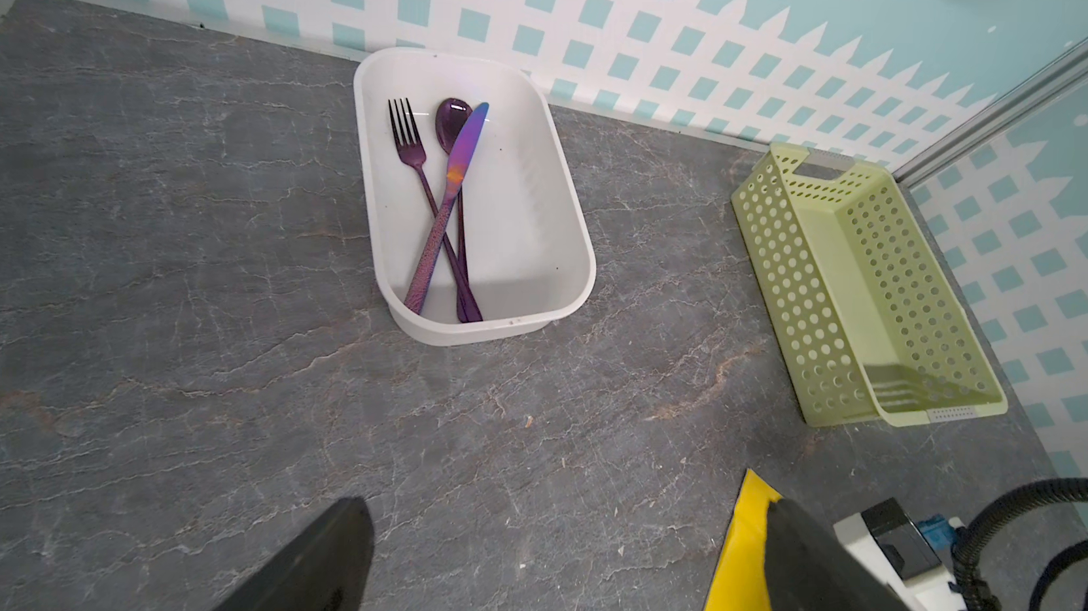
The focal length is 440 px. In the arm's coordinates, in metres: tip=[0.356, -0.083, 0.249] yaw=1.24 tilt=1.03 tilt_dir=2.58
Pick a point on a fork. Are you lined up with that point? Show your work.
Fork: at (406, 134)
Going straight down, the gripper lands at: (429, 543)
Offset right in the picture ~ -0.065 m
Offset up in the picture ~ 0.307 m
Picture right, in the arm's axes = (cos(yaw), sin(yaw)) = (cos(1.24), sin(1.24)) = (0.325, 0.946)
Picture up, in the arm's axes = (-sin(yaw), cos(yaw)) = (-0.946, 0.325)
Move = offset right * picture right + offset up * picture up = -0.065 * (0.325, 0.946) + 0.307 * (-0.946, 0.325) = (-0.312, 0.038) m
Goal = tip + move = (0.356, -0.083) + (-0.312, 0.038) = (0.044, -0.045) m
Distance to move = sqrt((-0.312)**2 + 0.038**2) = 0.314 m
Lined up (within 0.02 m)? 0.314 >= 0.02, so no
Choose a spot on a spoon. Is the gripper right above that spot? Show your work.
Spoon: at (454, 110)
Going straight down, the gripper lands at: (429, 543)
Offset right in the picture ~ -0.027 m (measured in the arm's xy plane; from this camera angle, the point appears right of the landing spot)
Offset up in the picture ~ 0.334 m
Picture right, in the arm's axes = (cos(yaw), sin(yaw)) = (cos(1.24), sin(1.24)) = (0.325, 0.946)
Picture up, in the arm's axes = (-sin(yaw), cos(yaw)) = (-0.946, 0.325)
Move = offset right * picture right + offset up * picture up = -0.027 * (0.325, 0.946) + 0.334 * (-0.946, 0.325) = (-0.325, 0.083) m
Goal = tip + move = (0.356, -0.083) + (-0.325, 0.083) = (0.031, 0.000) m
Distance to move = sqrt((-0.325)**2 + 0.083**2) = 0.335 m
Lined up (within 0.02 m)? 0.335 >= 0.02, so no
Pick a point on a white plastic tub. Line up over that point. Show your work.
White plastic tub: at (532, 260)
Going straight down, the gripper lands at: (429, 543)
Offset right in the picture ~ 0.063 m
Offset up in the picture ~ 0.213 m
Picture right, in the arm's axes = (cos(yaw), sin(yaw)) = (cos(1.24), sin(1.24)) = (0.325, 0.946)
Picture up, in the arm's axes = (-sin(yaw), cos(yaw)) = (-0.946, 0.325)
Move = offset right * picture right + offset up * picture up = 0.063 * (0.325, 0.946) + 0.213 * (-0.946, 0.325) = (-0.181, 0.129) m
Goal = tip + move = (0.356, -0.083) + (-0.181, 0.129) = (0.175, 0.046) m
Distance to move = sqrt((-0.181)**2 + 0.129**2) = 0.222 m
Lined up before the move (within 0.02 m)? 0.222 >= 0.02, so no
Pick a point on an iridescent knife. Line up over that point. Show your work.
Iridescent knife: at (462, 151)
Going straight down, the gripper lands at: (429, 543)
Offset right in the picture ~ -0.014 m (measured in the arm's xy plane; from this camera angle, the point appears right of the landing spot)
Offset up in the picture ~ 0.297 m
Picture right, in the arm's axes = (cos(yaw), sin(yaw)) = (cos(1.24), sin(1.24)) = (0.325, 0.946)
Picture up, in the arm's axes = (-sin(yaw), cos(yaw)) = (-0.946, 0.325)
Move = offset right * picture right + offset up * picture up = -0.014 * (0.325, 0.946) + 0.297 * (-0.946, 0.325) = (-0.286, 0.083) m
Goal = tip + move = (0.356, -0.083) + (-0.286, 0.083) = (0.070, 0.000) m
Distance to move = sqrt((-0.286)**2 + 0.083**2) = 0.298 m
Lined up before the move (within 0.02 m)? 0.298 >= 0.02, so no
